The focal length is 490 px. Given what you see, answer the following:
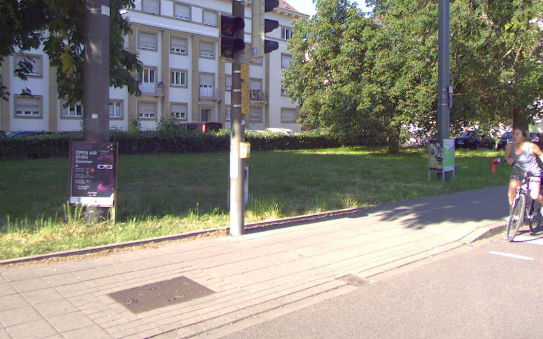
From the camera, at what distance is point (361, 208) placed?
9.02 metres

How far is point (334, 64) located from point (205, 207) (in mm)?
21434

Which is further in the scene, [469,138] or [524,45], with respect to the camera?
[469,138]

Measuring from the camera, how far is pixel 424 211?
29.0 feet

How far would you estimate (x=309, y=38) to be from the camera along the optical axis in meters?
29.6

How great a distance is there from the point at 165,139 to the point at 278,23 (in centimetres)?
1946

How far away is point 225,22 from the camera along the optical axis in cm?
634

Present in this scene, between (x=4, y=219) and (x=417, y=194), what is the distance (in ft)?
26.5

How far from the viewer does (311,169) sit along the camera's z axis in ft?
51.1

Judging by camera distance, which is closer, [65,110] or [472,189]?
[472,189]

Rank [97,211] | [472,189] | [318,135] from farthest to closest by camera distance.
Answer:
[318,135] → [472,189] → [97,211]

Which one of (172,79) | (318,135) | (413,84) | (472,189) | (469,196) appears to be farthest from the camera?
(172,79)

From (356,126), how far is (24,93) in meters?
18.6

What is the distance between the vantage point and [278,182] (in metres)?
11.6

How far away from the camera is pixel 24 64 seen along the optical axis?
45.6 ft

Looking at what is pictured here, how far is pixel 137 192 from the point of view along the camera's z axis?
969 cm

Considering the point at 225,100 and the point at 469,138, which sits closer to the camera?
the point at 469,138

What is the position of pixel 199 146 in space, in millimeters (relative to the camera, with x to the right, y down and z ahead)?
(-3930, -1183, 26525)

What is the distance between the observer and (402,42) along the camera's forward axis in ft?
98.7

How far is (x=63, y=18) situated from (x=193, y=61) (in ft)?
128

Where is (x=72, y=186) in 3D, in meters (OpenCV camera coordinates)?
(-2.75, 0.23, 6.52)

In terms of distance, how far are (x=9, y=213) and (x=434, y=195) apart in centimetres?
830

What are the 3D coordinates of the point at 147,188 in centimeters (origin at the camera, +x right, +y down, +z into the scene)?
(-278, 42, 1081)
